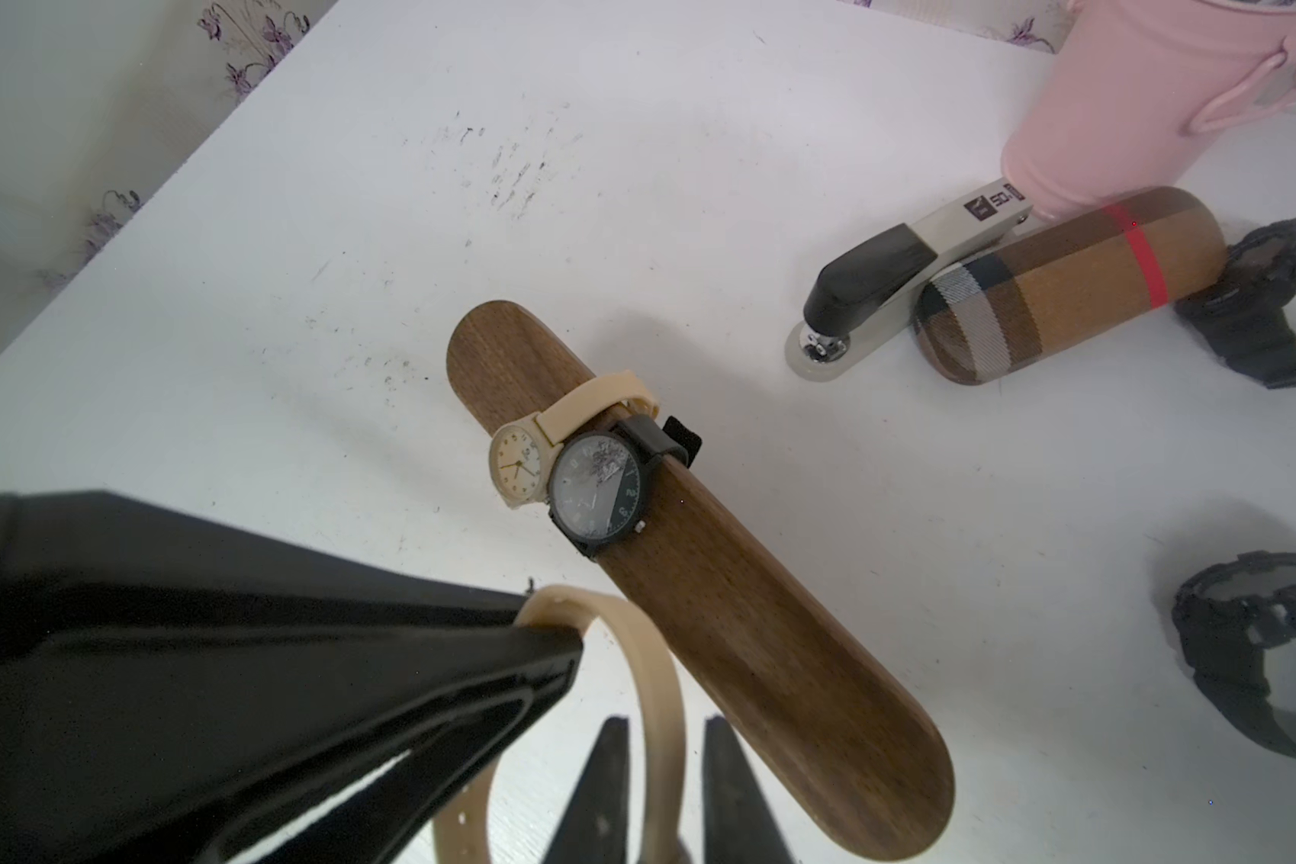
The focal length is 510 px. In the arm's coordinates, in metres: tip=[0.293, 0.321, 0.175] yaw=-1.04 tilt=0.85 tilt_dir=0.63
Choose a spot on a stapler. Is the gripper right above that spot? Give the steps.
Stapler: pixel (868, 284)
Going straight down, the gripper lands at: (660, 747)
Offset right in the picture ≈ 0.088 m
Offset up in the picture ≈ 0.175 m
Picture right, in the arm's axes = (cos(yaw), sin(yaw)) = (cos(-1.04), sin(-1.04)) = (0.506, -0.862)
Picture up, in the arm's axes = (-sin(yaw), cos(yaw)) = (0.862, 0.506)
Move = offset right × picture right + offset up × picture up = 0.088 × (0.506, -0.862) + 0.175 × (0.862, 0.506) = (0.195, 0.013) m
Goal = tip + move = (0.293, 0.321) + (0.195, 0.013) = (0.488, 0.334) m
Distance to move = √(0.195² + 0.013²) = 0.195 m
Lined up (within 0.02 m)? 0.195 ≥ 0.02, so no
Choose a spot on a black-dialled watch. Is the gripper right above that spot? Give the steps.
Black-dialled watch: pixel (599, 487)
Going straight down, the gripper lands at: (660, 747)
Offset right in the picture ≈ -0.033 m
Offset up in the picture ≈ 0.073 m
Picture right, in the arm's axes = (cos(yaw), sin(yaw)) = (cos(-1.04), sin(-1.04)) = (0.506, -0.862)
Picture up, in the arm's axes = (-sin(yaw), cos(yaw)) = (0.862, 0.506)
Move = offset right × picture right + offset up × picture up = -0.033 × (0.506, -0.862) + 0.073 × (0.862, 0.506) = (0.046, 0.065) m
Goal = tip + move = (0.293, 0.321) + (0.046, 0.065) = (0.339, 0.386) m
Distance to move = √(0.046² + 0.065²) = 0.080 m
Lined up (within 0.02 m)? 0.080 ≥ 0.02, so no
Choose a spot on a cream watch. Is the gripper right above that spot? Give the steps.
Cream watch: pixel (527, 443)
Going straight down, the gripper lands at: (660, 747)
Offset right in the picture ≈ -0.063 m
Offset up in the picture ≈ 0.090 m
Picture right, in the arm's axes = (cos(yaw), sin(yaw)) = (cos(-1.04), sin(-1.04)) = (0.506, -0.862)
Picture up, in the arm's axes = (-sin(yaw), cos(yaw)) = (0.862, 0.506)
Move = offset right × picture right + offset up × picture up = -0.063 × (0.506, -0.862) + 0.090 × (0.862, 0.506) = (0.046, 0.100) m
Goal = tip + move = (0.293, 0.321) + (0.046, 0.100) = (0.339, 0.421) m
Distance to move = √(0.046² + 0.100²) = 0.110 m
Lined up (within 0.02 m)? 0.110 ≥ 0.02, so no
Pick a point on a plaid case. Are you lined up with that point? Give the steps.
Plaid case: pixel (1133, 255)
Going straight down, the gripper lands at: (660, 747)
Offset right in the picture ≈ 0.225 m
Offset up in the picture ≈ 0.197 m
Picture right, in the arm's axes = (cos(yaw), sin(yaw)) = (cos(-1.04), sin(-1.04)) = (0.506, -0.862)
Picture up, in the arm's axes = (-sin(yaw), cos(yaw)) = (0.862, 0.506)
Move = offset right × picture right + offset up × picture up = 0.225 × (0.506, -0.862) + 0.197 × (0.862, 0.506) = (0.284, -0.094) m
Goal = tip + move = (0.293, 0.321) + (0.284, -0.094) = (0.577, 0.227) m
Distance to move = √(0.284² + (-0.094)²) = 0.299 m
Lined up (within 0.02 m)? 0.299 ≥ 0.02, so no
